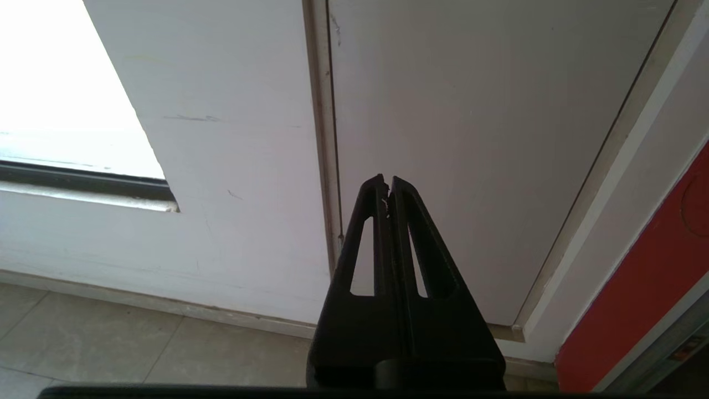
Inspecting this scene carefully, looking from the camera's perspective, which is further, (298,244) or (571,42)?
(298,244)

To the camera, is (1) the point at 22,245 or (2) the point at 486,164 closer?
(2) the point at 486,164

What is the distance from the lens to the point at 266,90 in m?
0.660

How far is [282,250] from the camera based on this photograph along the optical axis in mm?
957

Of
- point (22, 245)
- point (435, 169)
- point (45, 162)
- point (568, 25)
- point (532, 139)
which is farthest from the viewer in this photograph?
point (22, 245)

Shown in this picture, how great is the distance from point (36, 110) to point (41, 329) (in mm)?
831

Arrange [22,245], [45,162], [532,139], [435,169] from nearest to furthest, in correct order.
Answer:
[532,139] → [435,169] → [45,162] → [22,245]

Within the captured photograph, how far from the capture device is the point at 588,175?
677 millimetres

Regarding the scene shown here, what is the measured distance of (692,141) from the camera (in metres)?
0.567

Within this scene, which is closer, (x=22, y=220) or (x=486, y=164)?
(x=486, y=164)

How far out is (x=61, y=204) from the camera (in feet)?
3.376

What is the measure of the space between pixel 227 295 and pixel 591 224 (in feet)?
3.377

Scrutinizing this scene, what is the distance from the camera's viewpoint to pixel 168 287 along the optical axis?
1.217 meters

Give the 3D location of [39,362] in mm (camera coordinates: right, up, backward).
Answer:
(-1047, -529, -1183)

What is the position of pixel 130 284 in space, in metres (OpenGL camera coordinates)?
(-0.793, -0.288, -1.254)

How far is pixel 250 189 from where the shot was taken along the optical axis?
0.833 m

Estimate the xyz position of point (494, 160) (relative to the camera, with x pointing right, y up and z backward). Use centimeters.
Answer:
(26.8, 8.1, -69.5)

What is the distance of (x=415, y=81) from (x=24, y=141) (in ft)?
3.602

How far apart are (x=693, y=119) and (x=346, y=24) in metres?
0.556

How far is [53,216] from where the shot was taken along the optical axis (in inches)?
42.51

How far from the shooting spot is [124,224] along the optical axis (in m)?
1.029

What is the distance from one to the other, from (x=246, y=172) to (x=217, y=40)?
282 mm

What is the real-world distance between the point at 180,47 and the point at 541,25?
600 millimetres
